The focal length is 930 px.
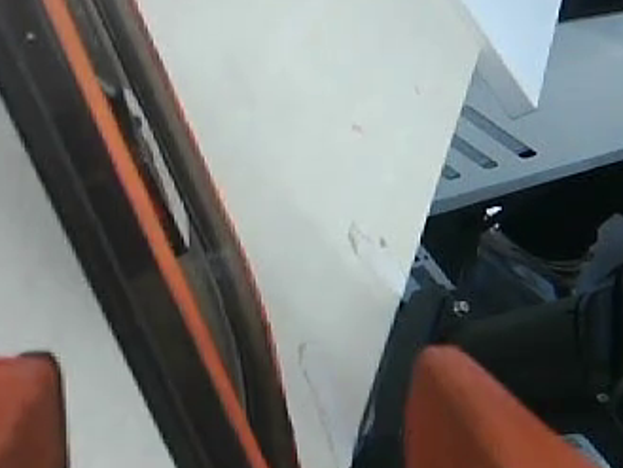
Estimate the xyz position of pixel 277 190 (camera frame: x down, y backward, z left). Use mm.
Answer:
(-25, -538, 20)

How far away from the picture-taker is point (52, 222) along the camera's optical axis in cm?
40.0

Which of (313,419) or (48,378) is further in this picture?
(313,419)

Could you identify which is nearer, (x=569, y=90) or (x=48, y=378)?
(x=48, y=378)

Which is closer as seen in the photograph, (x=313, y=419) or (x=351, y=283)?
(x=313, y=419)

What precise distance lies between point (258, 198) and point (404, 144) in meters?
0.182

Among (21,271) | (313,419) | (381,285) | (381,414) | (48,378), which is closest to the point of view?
(48,378)

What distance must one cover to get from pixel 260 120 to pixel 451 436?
17.88 inches

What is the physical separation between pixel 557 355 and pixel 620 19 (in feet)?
3.851

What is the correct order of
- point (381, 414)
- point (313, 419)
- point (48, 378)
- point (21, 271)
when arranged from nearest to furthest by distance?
point (48, 378)
point (21, 271)
point (313, 419)
point (381, 414)

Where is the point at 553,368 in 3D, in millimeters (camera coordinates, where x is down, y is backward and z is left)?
(67, -493, -122)

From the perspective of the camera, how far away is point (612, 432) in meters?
0.478

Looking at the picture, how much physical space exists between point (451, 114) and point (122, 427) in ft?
1.423

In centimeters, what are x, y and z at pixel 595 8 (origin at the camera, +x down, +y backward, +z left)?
(-36.1, -152.4, -45.1)

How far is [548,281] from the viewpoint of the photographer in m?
2.184

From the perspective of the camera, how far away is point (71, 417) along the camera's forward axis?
377 mm

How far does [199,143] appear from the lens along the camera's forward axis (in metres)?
0.499

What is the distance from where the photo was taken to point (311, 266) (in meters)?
0.538

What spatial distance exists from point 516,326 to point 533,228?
167.0 cm

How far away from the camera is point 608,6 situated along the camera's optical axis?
1518 millimetres

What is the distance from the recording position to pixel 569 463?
92 mm

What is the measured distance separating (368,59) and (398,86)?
3.5 cm

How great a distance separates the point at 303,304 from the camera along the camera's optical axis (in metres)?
0.521
